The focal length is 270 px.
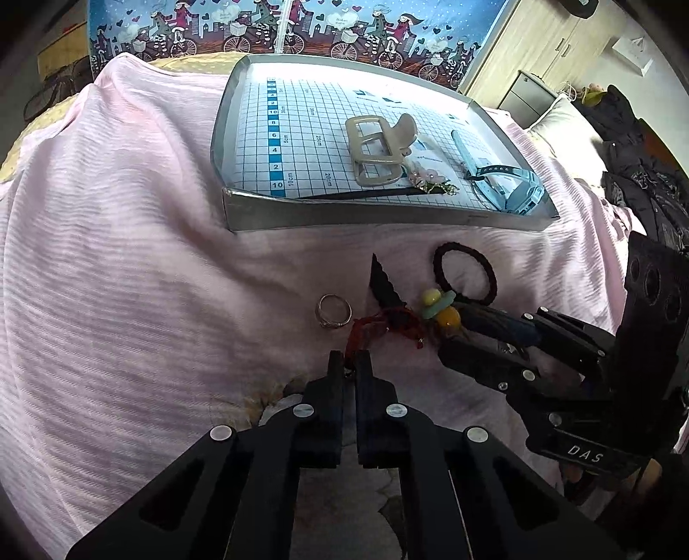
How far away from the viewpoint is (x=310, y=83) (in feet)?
0.79

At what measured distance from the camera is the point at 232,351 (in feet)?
0.36

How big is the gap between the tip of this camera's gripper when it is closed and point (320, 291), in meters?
0.04

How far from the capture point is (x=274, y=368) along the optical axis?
11.8cm

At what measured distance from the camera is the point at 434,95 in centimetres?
29.7

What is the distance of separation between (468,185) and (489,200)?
0.03m

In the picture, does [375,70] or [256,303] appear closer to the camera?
[256,303]

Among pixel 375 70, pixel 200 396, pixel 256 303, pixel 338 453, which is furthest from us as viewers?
pixel 375 70

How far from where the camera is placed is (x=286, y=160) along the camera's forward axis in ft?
0.59

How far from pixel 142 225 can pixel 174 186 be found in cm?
3.7

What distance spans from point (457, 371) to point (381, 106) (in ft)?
0.96

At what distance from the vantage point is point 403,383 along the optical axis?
0.407 feet

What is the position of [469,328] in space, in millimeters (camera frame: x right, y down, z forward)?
(76, 23, 149)

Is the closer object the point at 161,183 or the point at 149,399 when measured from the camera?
the point at 149,399

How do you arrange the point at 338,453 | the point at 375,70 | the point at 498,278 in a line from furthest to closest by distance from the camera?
the point at 375,70 → the point at 498,278 → the point at 338,453

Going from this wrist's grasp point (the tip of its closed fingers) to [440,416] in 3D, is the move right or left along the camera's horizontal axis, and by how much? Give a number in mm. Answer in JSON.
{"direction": "right", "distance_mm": 46}

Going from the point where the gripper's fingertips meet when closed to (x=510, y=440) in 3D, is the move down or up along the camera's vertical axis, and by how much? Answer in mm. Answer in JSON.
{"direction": "down", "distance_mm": 49}

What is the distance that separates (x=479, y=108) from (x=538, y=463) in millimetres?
448

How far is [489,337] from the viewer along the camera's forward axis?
5.87 inches

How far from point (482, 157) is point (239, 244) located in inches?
12.08

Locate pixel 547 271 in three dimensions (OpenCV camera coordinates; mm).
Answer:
(203, -19, 211)

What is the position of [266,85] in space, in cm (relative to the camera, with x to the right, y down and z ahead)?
(-8.9, -22.8, 21.9)

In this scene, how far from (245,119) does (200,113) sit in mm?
47

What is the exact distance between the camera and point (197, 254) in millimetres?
118

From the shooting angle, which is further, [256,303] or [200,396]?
[256,303]

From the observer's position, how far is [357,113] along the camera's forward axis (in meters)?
0.23

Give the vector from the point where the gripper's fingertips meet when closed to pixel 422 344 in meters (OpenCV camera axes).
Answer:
(0.042, -0.005, 0.009)
